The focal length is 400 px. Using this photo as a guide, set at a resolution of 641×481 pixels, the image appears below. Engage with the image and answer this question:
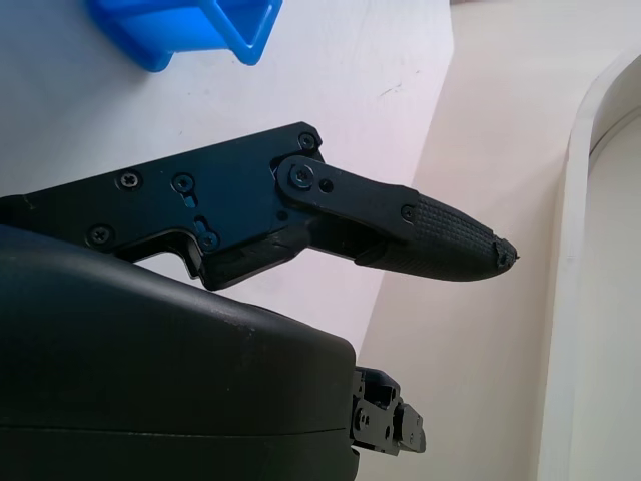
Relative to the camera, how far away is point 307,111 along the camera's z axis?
1.148 feet

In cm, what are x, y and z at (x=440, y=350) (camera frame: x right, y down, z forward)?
(17.3, 16.9, 61.0)

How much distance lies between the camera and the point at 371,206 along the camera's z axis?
0.090 metres

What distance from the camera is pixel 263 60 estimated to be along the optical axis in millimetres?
294

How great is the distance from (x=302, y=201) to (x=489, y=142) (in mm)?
719

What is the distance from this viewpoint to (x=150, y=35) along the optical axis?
0.637 feet

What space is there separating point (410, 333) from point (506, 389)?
0.157m

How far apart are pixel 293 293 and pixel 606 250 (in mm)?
540

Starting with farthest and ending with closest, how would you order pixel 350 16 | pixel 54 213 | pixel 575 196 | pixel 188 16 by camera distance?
pixel 575 196 > pixel 350 16 > pixel 188 16 > pixel 54 213

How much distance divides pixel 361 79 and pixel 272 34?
0.486 ft

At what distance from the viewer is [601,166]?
2.206ft

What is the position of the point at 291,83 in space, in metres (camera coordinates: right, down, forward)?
(-0.031, -0.131, 0.326)

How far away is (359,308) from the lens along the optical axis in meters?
0.499

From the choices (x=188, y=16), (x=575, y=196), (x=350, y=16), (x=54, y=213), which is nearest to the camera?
(x=54, y=213)

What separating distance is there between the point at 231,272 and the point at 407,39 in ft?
1.725

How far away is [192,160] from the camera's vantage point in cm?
8.2

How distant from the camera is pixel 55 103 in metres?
0.179

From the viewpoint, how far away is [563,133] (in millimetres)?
682

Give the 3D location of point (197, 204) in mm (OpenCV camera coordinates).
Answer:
(-27, -7, 80)

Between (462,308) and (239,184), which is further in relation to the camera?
(462,308)

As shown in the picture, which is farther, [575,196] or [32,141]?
[575,196]

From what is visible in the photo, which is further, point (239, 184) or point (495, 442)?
point (495, 442)

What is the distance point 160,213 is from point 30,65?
0.152 metres
